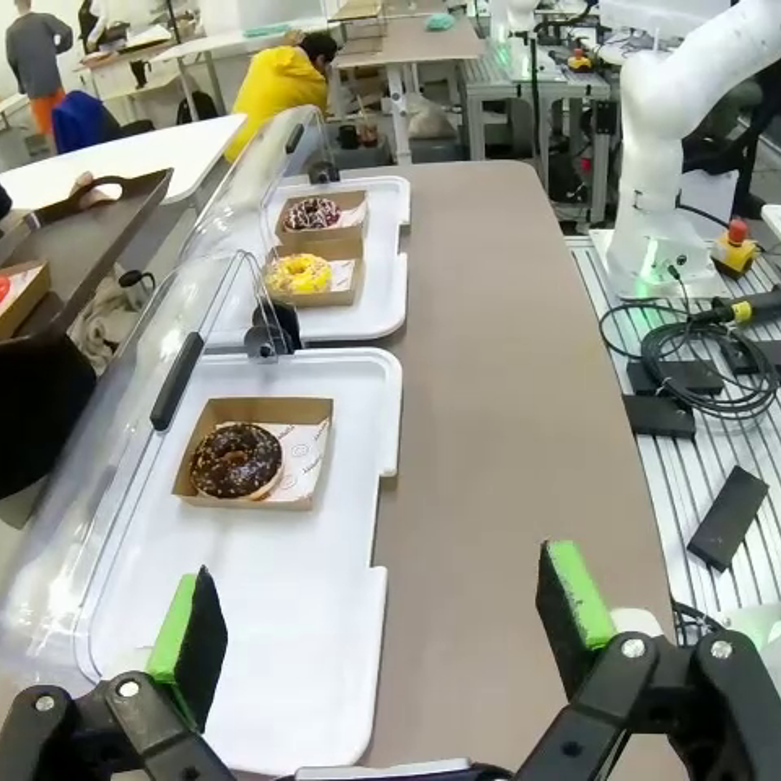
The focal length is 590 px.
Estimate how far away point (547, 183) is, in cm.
227.9
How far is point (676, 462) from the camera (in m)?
0.674
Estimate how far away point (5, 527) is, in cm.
173.3
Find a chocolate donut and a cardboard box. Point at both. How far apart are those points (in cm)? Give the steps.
Chocolate donut: pixel (236, 462), depth: about 56.8 cm
Cardboard box: pixel (2, 329), depth: about 55.3 cm
Gap across the image: about 28.6 cm
Depth gap = 56.8 - 55.3 = 1.5 cm
Straight-line distance = sqrt(gap across the image^2 + depth gap^2) = sqrt(28.6^2 + 1.5^2) = 28.6 cm
